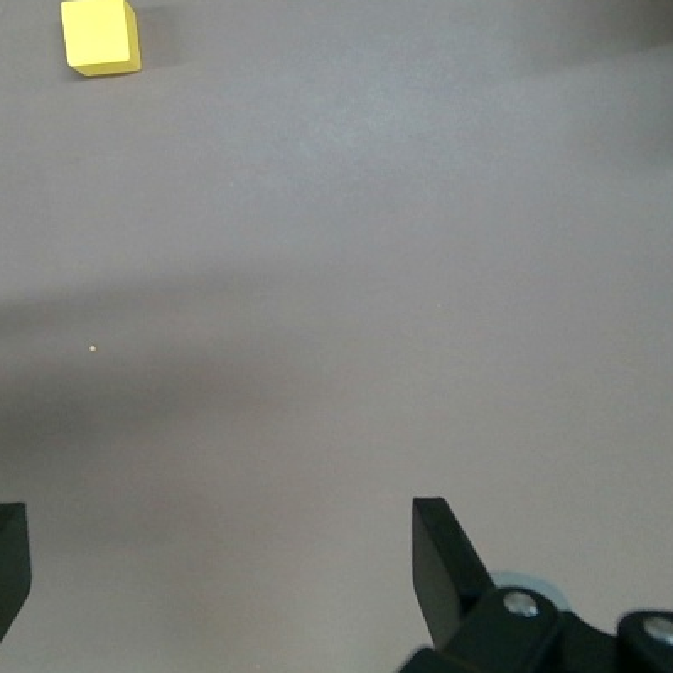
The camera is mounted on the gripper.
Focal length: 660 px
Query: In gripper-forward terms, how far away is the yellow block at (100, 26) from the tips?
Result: 36.5 cm
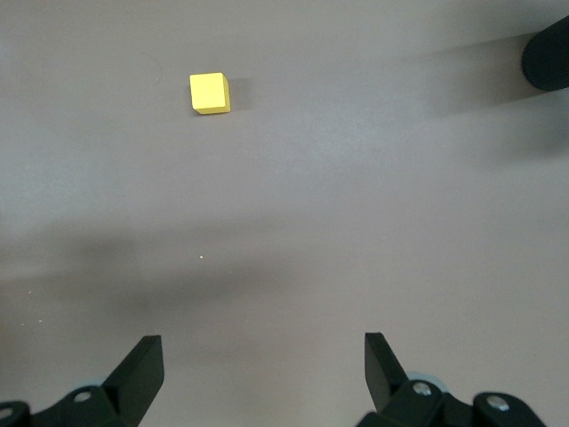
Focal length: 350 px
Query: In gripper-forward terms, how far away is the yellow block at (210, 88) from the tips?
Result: 36.8 cm
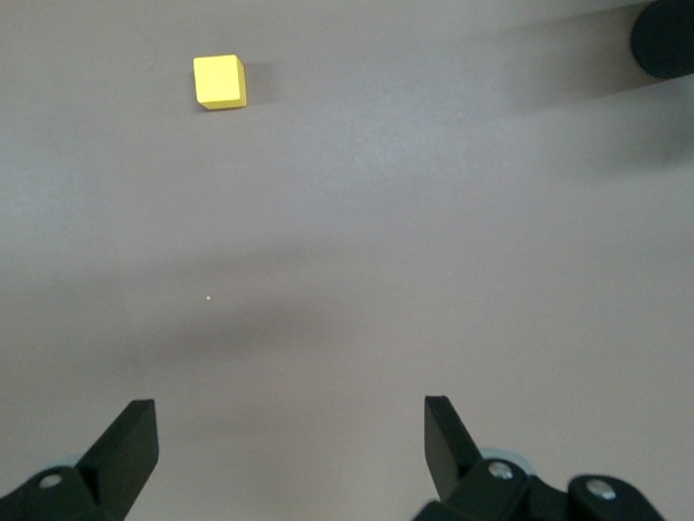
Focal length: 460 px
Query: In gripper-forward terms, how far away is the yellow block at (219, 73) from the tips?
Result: 37.1 cm
